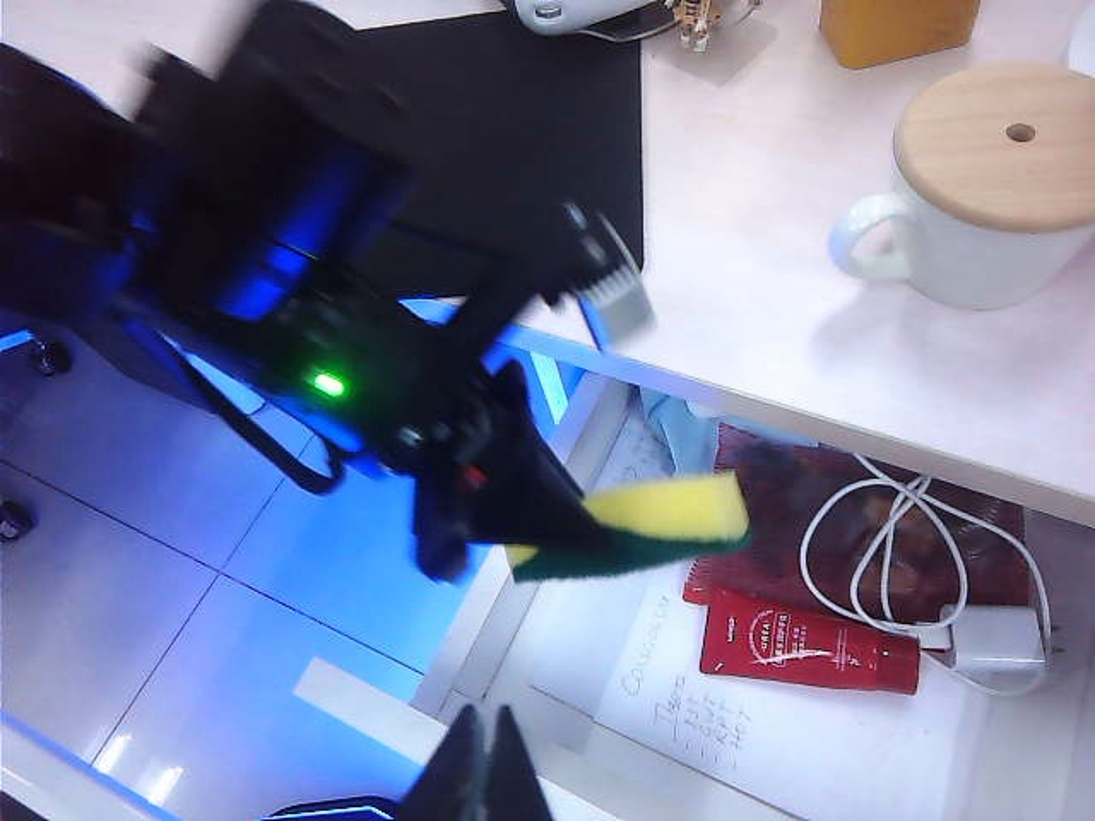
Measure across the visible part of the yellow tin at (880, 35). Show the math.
Actual size ≈ 9.0 cm
Endpoints: (822, 35), (970, 35)
Size in the image = 970 - 822 = 148 px
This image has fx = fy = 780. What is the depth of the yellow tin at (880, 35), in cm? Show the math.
Depth = focal length · actual size / size in the image = 780 · 9.0 / 148 = 47.4 cm
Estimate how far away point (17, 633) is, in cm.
124.9
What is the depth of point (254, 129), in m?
0.206
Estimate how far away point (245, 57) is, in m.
0.201
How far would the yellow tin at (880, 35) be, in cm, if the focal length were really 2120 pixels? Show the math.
Depth = focal length · actual size / size in the image = 2120 · 9.0 / 148 = 128.9 cm
